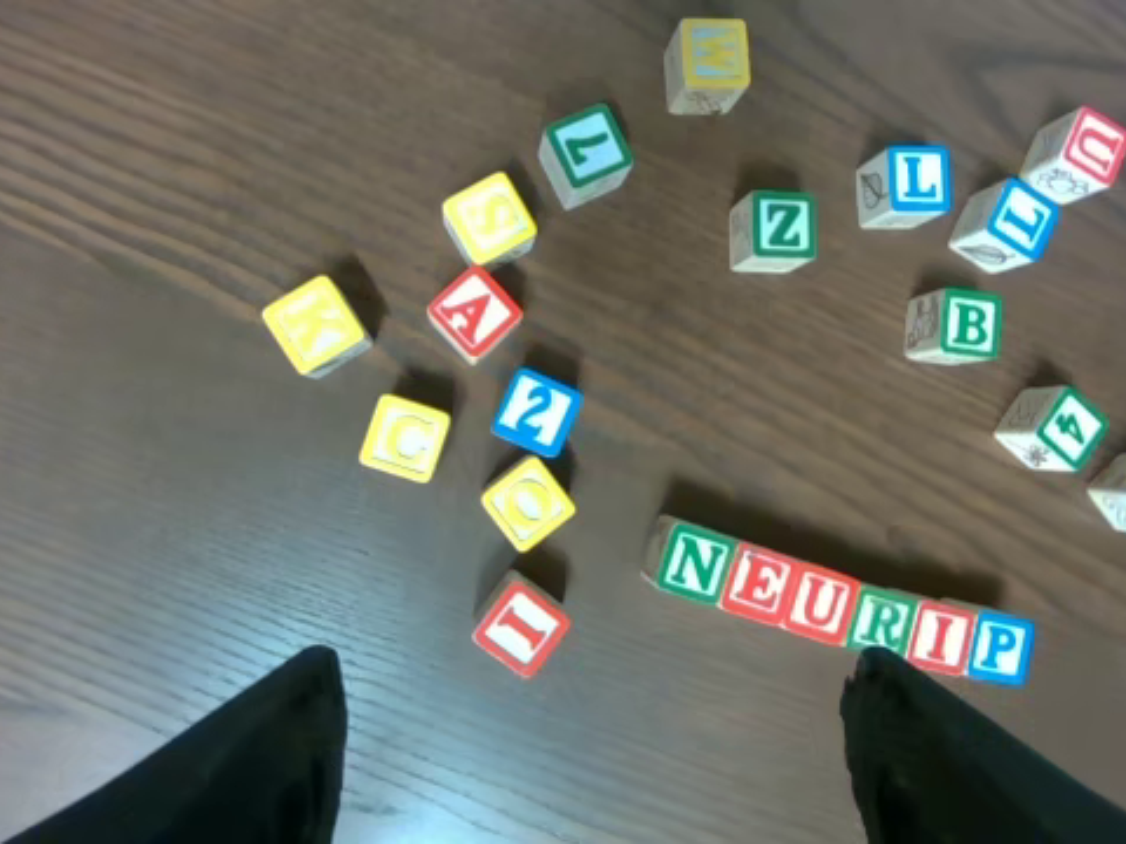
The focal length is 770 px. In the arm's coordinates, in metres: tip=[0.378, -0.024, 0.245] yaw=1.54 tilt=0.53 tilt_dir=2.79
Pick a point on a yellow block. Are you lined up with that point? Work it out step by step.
Yellow block: pixel (409, 425)
Going straight down, the gripper lands at: (486, 520)
Error right in the picture ≈ -0.033 m
Error up in the picture ≈ 0.041 m
Picture right, in the arm's axes = (cos(yaw), sin(yaw)) = (cos(1.54), sin(1.54)) = (0.031, 1.000)
Picture up, in the arm's axes = (-sin(yaw), cos(yaw)) = (-1.000, 0.031)
Move = error right · picture right + error up · picture up = -0.033 · (0.031, 1.000) + 0.041 · (-1.000, 0.031) = (-0.042, -0.032) m
New position = tip + move = (0.378, -0.024) + (-0.042, -0.032) = (0.336, -0.056) m
Length of the move = √((-0.042)² + (-0.032)²) = 0.053 m
Lined up (within 0.02 m)? 0.053 ≥ 0.02, so no
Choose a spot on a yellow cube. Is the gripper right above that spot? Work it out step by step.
Yellow cube: pixel (528, 505)
Going straight down, the gripper lands at: (486, 520)
Error right in the picture ≈ 0.016 m
Error up in the picture ≈ 0.008 m
Picture right, in the arm's axes = (cos(yaw), sin(yaw)) = (cos(1.54), sin(1.54)) = (0.031, 1.000)
Picture up, in the arm's axes = (-sin(yaw), cos(yaw)) = (-1.000, 0.031)
Move = error right · picture right + error up · picture up = 0.016 · (0.031, 1.000) + 0.008 · (-1.000, 0.031) = (-0.008, 0.016) m
New position = tip + move = (0.378, -0.024) + (-0.008, 0.016) = (0.370, -0.008) m
Length of the move = √((-0.008)² + 0.016²) = 0.018 m
Lined up (within 0.02 m)? 0.018 < 0.02, so yes
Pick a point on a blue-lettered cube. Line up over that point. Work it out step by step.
Blue-lettered cube: pixel (904, 191)
Going straight down, the gripper lands at: (486, 520)
Error right in the picture ≈ 0.184 m
Error up in the picture ≈ 0.150 m
Picture right, in the arm's axes = (cos(yaw), sin(yaw)) = (cos(1.54), sin(1.54)) = (0.031, 1.000)
Picture up, in the arm's axes = (-sin(yaw), cos(yaw)) = (-1.000, 0.031)
Move = error right · picture right + error up · picture up = 0.184 · (0.031, 1.000) + 0.150 · (-1.000, 0.031) = (-0.144, 0.189) m
New position = tip + move = (0.378, -0.024) + (-0.144, 0.189) = (0.234, 0.165) m
Length of the move = √((-0.144)² + 0.189²) = 0.238 m
Already lined up (within 0.02 m)? 0.238 ≥ 0.02, so no
